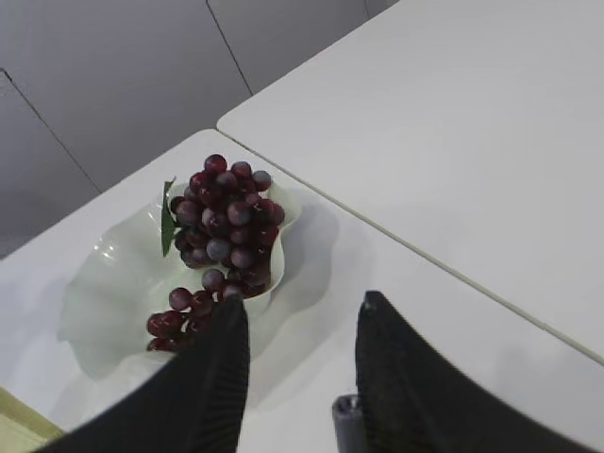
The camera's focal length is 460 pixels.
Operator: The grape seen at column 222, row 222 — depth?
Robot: 35.5 centimeters
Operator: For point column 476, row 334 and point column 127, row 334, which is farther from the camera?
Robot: point column 127, row 334
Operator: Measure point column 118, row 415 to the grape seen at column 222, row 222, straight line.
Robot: 28.9 centimeters
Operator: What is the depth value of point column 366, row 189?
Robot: 46.0 centimeters
